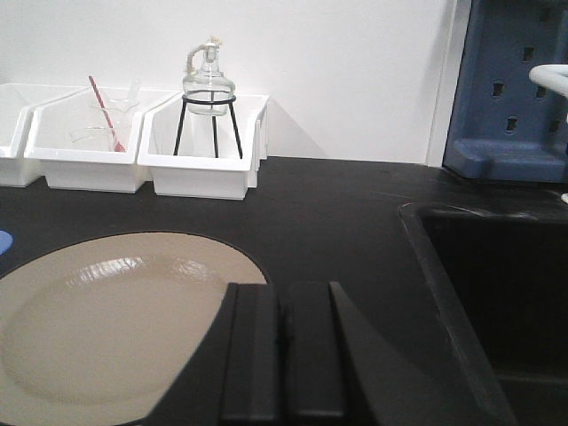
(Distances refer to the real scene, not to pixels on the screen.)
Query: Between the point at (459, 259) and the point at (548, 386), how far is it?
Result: Around 0.254 m.
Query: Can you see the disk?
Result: Yes.
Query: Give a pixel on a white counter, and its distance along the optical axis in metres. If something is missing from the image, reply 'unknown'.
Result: unknown
